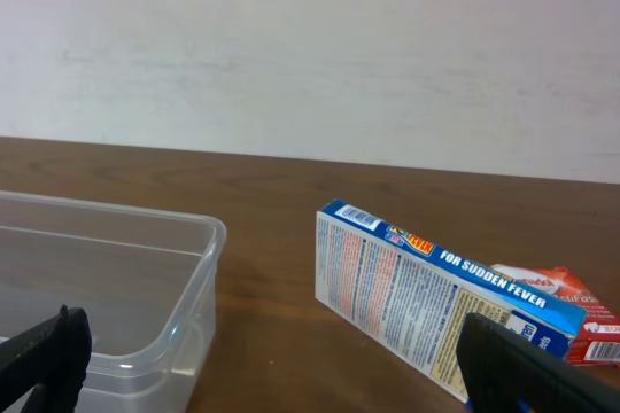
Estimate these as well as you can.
Operator: In end-effector terms, how much left/right and up/down until the tool tip points at the red box at x=606, y=342 in metres? Reply in plain English.
Robot: 0.247 m to the right and 0.136 m down, roughly.
Operator: How far to go forward till I'm level with the red box at x=606, y=342 in metres? Reply in plain English.
Robot: Estimated 0.137 m.
